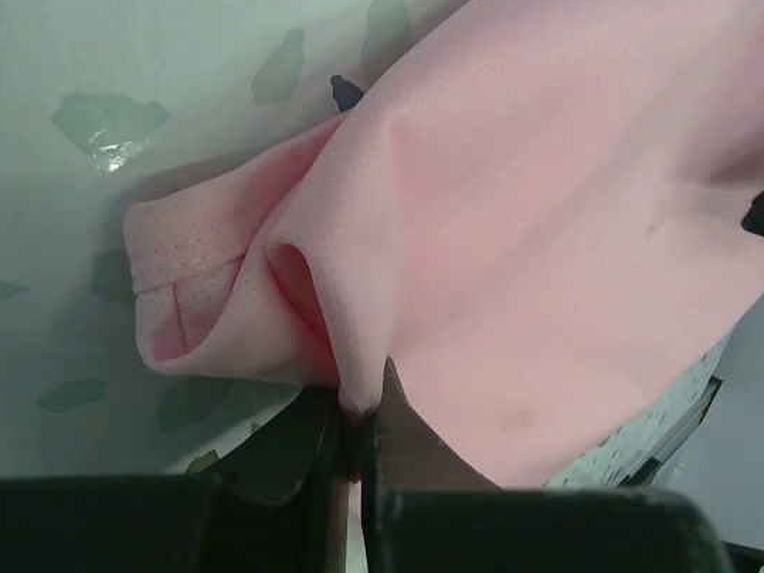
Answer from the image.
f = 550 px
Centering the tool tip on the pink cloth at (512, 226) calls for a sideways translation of 41 millimeters to the right.
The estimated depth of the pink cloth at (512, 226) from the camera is 149 millimeters.
